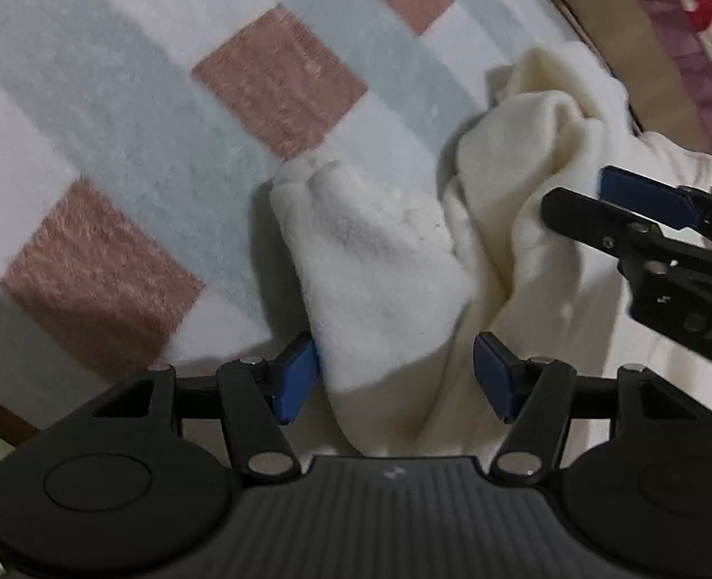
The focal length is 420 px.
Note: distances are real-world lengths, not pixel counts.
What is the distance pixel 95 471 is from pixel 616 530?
0.266ft

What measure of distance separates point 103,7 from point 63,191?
0.088m

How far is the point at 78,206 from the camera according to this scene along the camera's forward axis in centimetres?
13.3

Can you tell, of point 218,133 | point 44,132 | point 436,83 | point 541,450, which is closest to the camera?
point 541,450

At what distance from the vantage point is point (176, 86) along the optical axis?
0.153 m

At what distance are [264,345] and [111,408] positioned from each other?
0.310ft

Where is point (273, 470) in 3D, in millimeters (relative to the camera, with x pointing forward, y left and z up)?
(65, 14, -30)

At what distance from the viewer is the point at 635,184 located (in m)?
0.135

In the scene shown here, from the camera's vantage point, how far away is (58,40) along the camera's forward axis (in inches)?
4.85

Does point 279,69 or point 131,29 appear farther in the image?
point 279,69

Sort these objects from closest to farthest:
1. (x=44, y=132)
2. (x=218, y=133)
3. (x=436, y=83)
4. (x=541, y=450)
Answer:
(x=541, y=450) → (x=44, y=132) → (x=218, y=133) → (x=436, y=83)

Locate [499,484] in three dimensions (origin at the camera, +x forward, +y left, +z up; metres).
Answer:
(0.061, -0.022, -0.032)

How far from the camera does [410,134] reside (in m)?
0.220

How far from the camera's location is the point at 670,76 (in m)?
0.360

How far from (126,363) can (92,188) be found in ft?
0.217

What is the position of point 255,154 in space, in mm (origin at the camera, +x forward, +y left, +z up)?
(173, 44, 57)

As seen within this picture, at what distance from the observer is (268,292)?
0.570 feet

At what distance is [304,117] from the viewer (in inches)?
7.33

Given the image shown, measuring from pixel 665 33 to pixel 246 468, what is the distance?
0.545 metres

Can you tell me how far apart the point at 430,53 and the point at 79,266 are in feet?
0.754

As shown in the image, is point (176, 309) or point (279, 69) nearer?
point (176, 309)

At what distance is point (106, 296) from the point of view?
13.8cm
